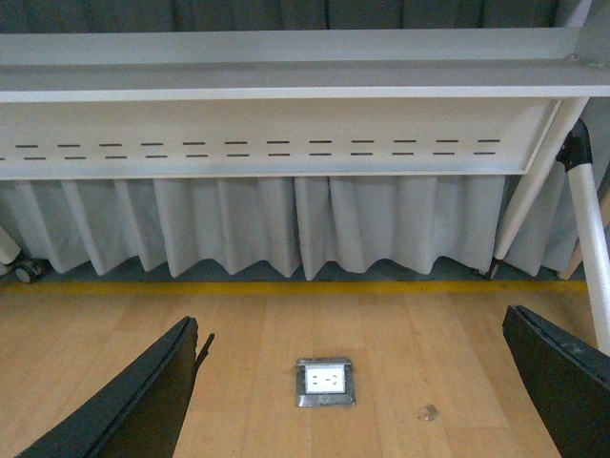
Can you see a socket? Yes
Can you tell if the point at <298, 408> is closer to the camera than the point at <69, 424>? No
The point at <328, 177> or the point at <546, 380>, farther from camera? The point at <328, 177>
